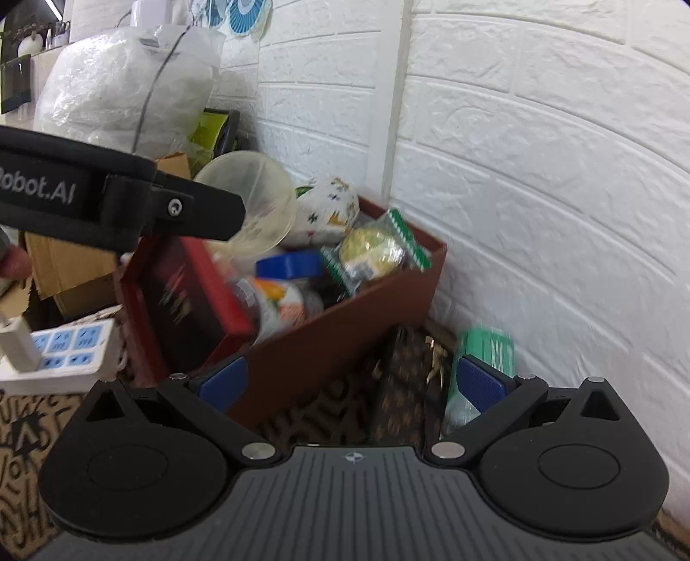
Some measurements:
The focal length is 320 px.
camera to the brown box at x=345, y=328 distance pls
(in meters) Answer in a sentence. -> In this image, the depth of the brown box at x=345, y=328 is roughly 0.250 meters.
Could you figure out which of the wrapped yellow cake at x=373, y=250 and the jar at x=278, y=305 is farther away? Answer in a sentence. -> In this photo, of the wrapped yellow cake at x=373, y=250 and the jar at x=278, y=305, the more distant one is the wrapped yellow cake.
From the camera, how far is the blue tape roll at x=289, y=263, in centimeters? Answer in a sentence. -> From where the picture was taken, the blue tape roll at x=289, y=263 is about 24.4 centimeters away.
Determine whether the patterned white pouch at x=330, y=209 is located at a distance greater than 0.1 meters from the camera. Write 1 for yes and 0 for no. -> 1
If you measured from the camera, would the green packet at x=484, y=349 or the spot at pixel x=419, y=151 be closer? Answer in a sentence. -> In the depth comparison of the green packet at x=484, y=349 and the spot at pixel x=419, y=151, the closer one is the green packet at x=484, y=349.
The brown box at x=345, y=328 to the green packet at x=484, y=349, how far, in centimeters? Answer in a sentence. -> The distance of the brown box at x=345, y=328 from the green packet at x=484, y=349 is about 12.9 centimeters.
